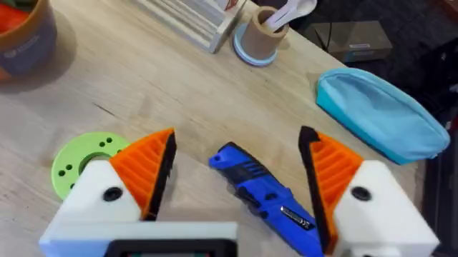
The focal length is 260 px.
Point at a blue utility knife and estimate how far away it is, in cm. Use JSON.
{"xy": [261, 196], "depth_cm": 32.4}
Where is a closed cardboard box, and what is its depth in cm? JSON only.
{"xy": [355, 39], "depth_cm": 179.1}
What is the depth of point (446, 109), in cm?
182.4
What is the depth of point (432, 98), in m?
1.92
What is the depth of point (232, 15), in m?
0.39
